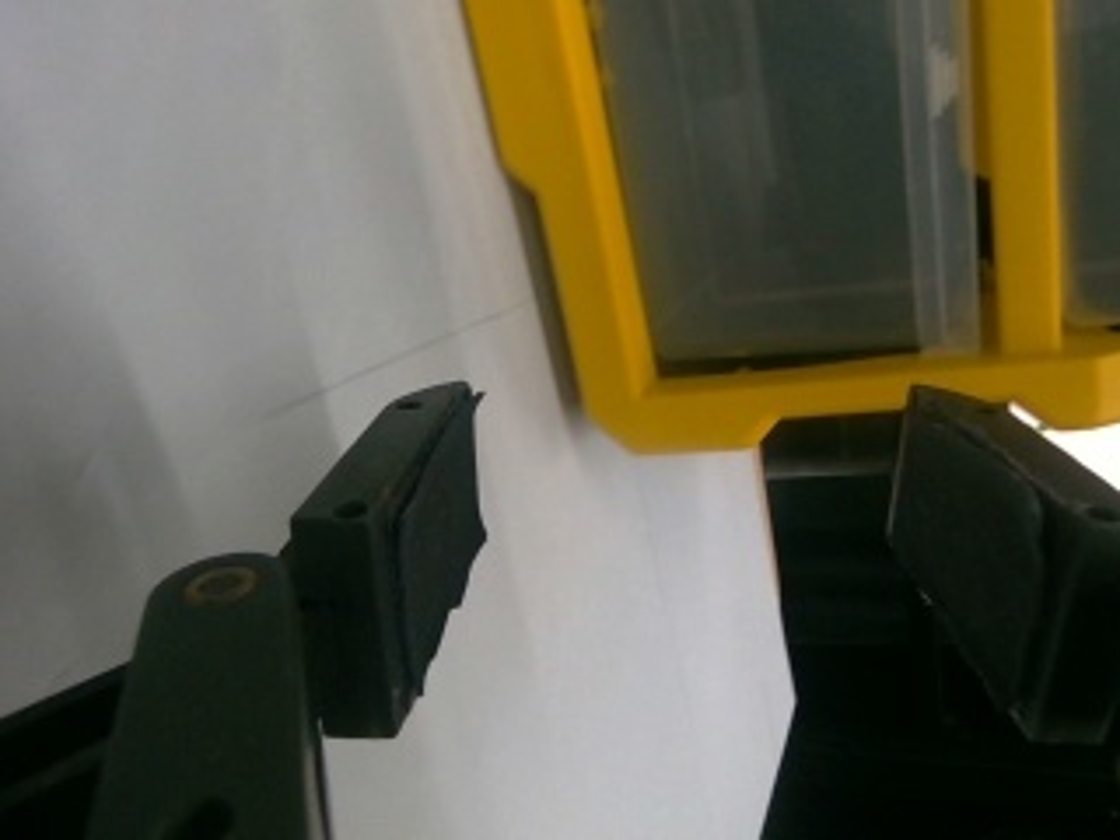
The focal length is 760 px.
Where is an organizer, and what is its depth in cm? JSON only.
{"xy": [796, 211], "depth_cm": 17.5}
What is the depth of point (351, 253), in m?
0.14
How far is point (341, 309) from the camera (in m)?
0.13
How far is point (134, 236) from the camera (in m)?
0.10
